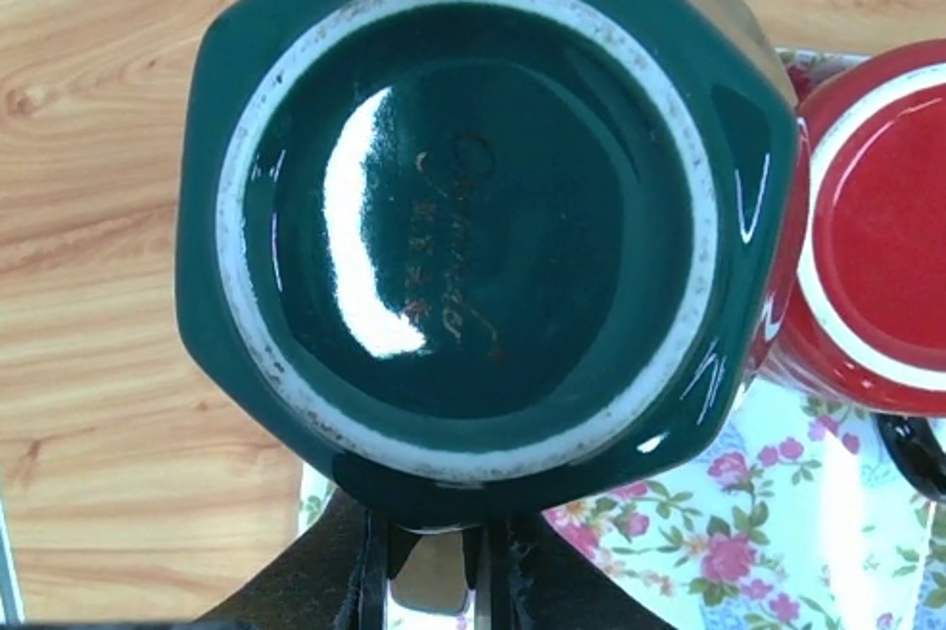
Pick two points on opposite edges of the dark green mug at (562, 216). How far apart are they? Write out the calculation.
Physical size ~ 6.3 cm
Endpoints: (179, 216), (783, 216)
Size in pixels = 783 - 179 = 604 px
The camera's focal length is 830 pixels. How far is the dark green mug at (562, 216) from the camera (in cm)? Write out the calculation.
Depth = focal length * physical size / size in pixels = 830 * 6.3 / 604 = 8.7 cm
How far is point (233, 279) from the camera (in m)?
0.087
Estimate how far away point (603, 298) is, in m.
0.086
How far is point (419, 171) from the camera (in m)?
0.088
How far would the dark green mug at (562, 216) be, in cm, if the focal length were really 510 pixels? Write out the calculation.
Depth = focal length * physical size / size in pixels = 510 * 6.3 / 604 = 5.3 cm
